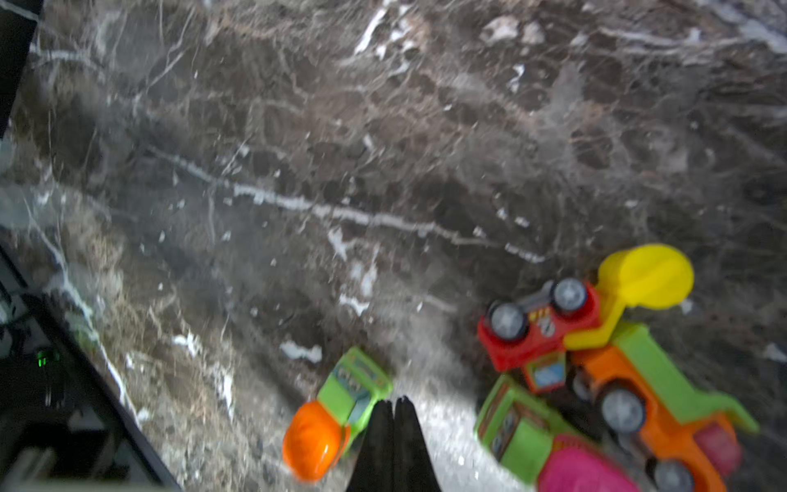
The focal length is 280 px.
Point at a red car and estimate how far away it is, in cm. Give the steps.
Location: (523, 329)
Endpoints: (511, 369), (564, 278)
Apparent size = sqrt((564 - 511)^2 + (369 - 278)^2) = 105 px
True size ≈ 3.7 cm
Distance = focal length * true size / apparent size = 280 * 3.7 / 105 = 9.9 cm
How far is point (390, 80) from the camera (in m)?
0.155
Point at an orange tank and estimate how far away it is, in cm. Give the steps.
Location: (315, 438)
Endpoints: (290, 469), (332, 417)
Apparent size = sqrt((332 - 290)^2 + (469 - 417)^2) = 67 px
True size ≈ 2.8 cm
Distance = focal length * true size / apparent size = 280 * 2.8 / 67 = 11.7 cm
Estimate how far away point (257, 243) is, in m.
0.184
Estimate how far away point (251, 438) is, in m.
0.178
